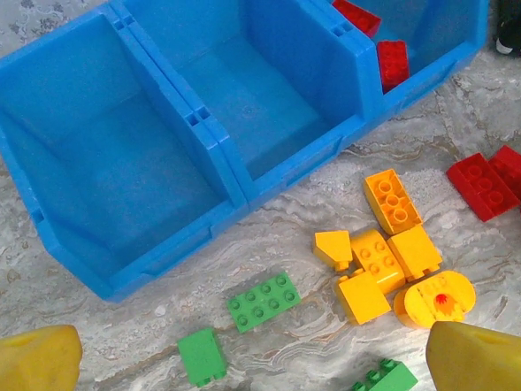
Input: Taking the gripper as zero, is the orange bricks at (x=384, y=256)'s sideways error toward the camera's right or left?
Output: right
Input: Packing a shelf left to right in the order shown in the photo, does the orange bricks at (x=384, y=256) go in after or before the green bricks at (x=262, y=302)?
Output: after
